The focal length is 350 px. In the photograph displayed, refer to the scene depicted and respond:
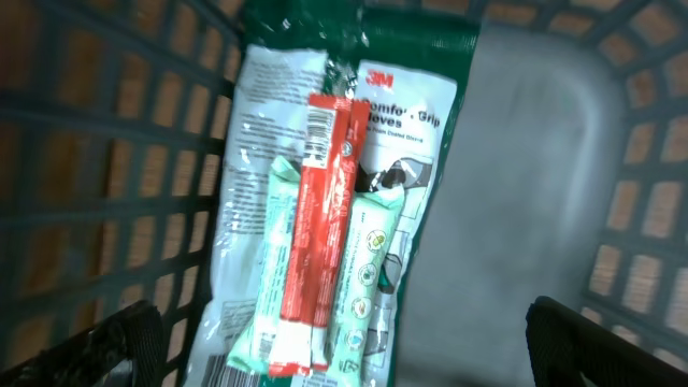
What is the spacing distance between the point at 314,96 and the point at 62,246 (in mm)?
143

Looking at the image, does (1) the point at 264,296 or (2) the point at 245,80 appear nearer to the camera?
(1) the point at 264,296

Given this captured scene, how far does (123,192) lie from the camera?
169 millimetres

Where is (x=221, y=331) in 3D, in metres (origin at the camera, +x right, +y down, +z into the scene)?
(-0.081, 0.090, 0.228)

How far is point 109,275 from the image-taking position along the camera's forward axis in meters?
0.170

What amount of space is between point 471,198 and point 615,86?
102 mm

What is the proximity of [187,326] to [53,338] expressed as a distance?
0.088 m

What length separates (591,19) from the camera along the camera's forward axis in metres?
0.186

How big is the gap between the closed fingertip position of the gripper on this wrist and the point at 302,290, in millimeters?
109

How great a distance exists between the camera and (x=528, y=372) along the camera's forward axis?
0.229 m

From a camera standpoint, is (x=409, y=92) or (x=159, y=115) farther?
(x=409, y=92)

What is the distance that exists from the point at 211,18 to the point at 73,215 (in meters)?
0.135

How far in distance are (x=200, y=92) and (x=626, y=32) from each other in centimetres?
23.8

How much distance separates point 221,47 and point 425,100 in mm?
135

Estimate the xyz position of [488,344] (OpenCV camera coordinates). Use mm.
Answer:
(96, 101, 233)

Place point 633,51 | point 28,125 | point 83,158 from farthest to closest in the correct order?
point 633,51 → point 83,158 → point 28,125

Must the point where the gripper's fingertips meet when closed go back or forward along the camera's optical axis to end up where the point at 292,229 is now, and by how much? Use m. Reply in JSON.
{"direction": "forward", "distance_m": 0.109}

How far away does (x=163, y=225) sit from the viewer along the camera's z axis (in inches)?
7.88

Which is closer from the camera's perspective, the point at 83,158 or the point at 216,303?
the point at 83,158

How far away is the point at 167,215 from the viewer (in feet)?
0.662

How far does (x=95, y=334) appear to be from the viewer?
7.2cm

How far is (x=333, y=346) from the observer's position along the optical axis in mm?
208

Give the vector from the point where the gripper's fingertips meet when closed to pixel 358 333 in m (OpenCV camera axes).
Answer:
(0.009, 0.050, 0.115)

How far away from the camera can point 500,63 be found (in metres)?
0.226

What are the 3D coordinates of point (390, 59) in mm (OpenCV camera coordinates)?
(30, -89, 231)

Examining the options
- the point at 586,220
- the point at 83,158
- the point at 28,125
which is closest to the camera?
the point at 28,125

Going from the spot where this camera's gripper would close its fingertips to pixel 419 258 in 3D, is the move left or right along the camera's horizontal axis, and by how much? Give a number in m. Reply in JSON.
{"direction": "right", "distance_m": 0.051}
